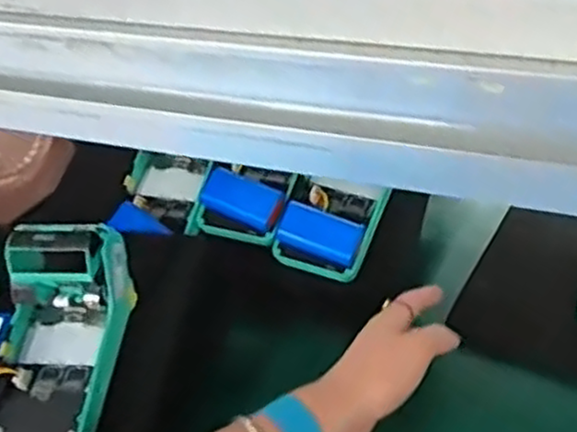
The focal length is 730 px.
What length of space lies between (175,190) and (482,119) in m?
0.53

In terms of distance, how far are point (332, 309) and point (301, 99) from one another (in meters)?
0.44

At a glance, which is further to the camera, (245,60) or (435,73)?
(245,60)

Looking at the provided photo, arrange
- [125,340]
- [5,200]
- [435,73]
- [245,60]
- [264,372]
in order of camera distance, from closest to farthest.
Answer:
[435,73]
[245,60]
[125,340]
[264,372]
[5,200]

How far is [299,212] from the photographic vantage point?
601mm

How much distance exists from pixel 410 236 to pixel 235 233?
151 millimetres

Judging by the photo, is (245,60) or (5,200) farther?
(5,200)

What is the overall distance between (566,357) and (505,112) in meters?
0.43

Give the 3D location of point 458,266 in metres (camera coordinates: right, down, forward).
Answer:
(0.157, 0.046, 0.656)

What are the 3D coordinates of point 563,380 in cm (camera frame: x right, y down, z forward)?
(20.9, 12.5, 53.3)

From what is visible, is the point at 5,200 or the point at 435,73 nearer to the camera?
the point at 435,73

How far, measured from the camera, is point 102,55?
0.21 metres

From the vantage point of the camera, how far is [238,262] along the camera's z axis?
22.79 inches

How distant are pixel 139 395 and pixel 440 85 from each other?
0.40m

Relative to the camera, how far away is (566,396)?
0.53 meters

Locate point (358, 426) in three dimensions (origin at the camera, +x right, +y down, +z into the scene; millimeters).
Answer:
(45, 133, 454)

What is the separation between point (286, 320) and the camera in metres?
0.60

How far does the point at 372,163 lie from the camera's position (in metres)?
0.20

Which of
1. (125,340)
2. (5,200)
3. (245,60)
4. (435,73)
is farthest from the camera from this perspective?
(5,200)

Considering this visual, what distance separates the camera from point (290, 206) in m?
0.60

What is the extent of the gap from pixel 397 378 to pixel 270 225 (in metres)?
0.19

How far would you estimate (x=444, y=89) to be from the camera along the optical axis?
0.567 ft

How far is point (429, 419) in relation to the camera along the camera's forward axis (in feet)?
1.73
